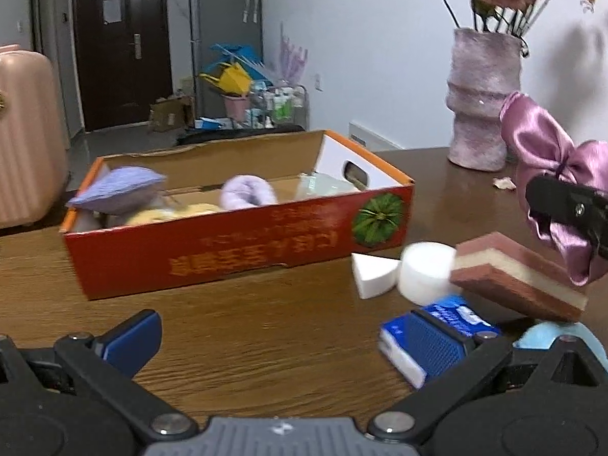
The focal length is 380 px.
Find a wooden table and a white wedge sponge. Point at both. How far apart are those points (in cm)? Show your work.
Wooden table: pixel (235, 327), depth: about 29.2 cm
White wedge sponge: pixel (371, 276), depth: about 31.4 cm
Difference in the image plane: about 11.7 cm
Depth difference = 31.4 - 29.2 = 2.2 cm
Total distance = sqrt(difference in the image plane^2 + depth difference^2) = sqrt(11.7^2 + 2.2^2) = 11.9 cm
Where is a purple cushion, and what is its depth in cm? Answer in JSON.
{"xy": [118, 189], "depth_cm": 32.5}
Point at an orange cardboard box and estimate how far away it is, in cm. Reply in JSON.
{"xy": [235, 250], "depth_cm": 33.5}
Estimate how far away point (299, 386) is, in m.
0.24
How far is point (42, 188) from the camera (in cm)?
42.9
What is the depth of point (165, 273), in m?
0.33
